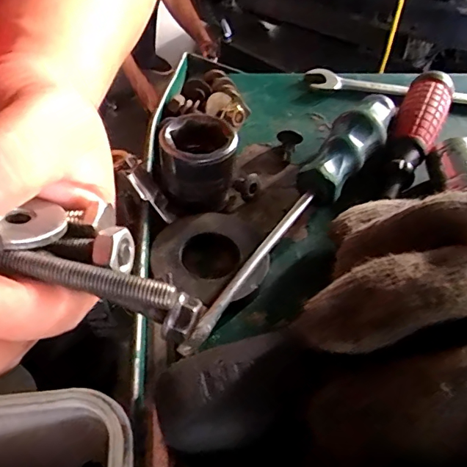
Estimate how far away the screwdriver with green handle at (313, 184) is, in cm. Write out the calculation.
Edges: (389, 98), (177, 348)
Actual span ~ 14.6 cm
Span in pixels = sqrt((389 - 177)**2 + (348 - 98)**2) = 328 px
Focal length ~ 450 px
Distance from the camera = focal length * actual span / span in pixels = 450 * 14.6 / 328 = 20.0 cm
